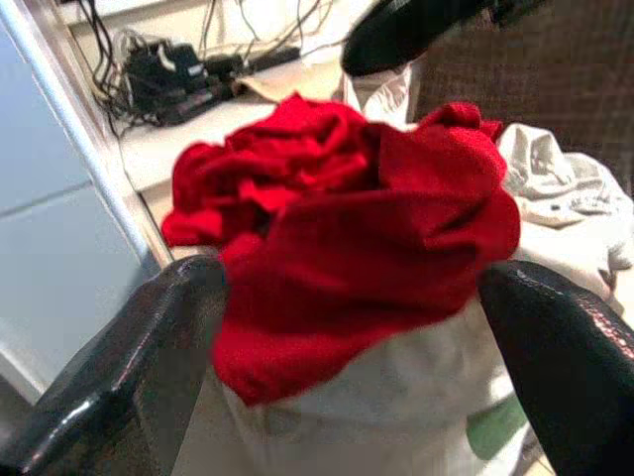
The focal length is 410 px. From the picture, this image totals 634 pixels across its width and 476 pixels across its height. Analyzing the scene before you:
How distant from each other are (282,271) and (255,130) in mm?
193

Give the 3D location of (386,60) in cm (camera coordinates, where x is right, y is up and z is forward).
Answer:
(3.2, 8.7, 19.3)

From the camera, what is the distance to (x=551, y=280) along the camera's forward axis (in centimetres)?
8.1

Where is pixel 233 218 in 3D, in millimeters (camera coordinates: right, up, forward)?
(-77, 20, 362)

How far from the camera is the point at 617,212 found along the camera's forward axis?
15.53 inches

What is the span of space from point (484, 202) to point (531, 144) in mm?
244

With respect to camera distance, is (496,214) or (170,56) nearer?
(496,214)

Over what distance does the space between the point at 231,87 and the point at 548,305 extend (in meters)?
0.831

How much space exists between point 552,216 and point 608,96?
7.13 inches

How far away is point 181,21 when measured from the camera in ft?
3.003

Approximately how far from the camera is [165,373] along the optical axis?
0.066m

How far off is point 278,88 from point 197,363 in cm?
68.3

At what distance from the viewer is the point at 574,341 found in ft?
0.223

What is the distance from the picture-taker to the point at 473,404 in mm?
362

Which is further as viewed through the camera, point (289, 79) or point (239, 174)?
point (289, 79)

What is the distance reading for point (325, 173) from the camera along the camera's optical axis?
0.365 meters

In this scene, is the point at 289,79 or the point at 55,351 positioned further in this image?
the point at 289,79

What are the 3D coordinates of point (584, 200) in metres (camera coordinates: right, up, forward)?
(0.275, 0.042, 0.412)

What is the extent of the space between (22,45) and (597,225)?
0.486m

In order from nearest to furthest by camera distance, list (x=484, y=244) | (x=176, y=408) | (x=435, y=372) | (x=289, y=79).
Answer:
(x=176, y=408) < (x=484, y=244) < (x=435, y=372) < (x=289, y=79)

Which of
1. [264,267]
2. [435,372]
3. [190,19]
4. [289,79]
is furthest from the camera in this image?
[190,19]

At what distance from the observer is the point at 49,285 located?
0.325 m

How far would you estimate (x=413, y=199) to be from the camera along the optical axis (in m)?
0.220
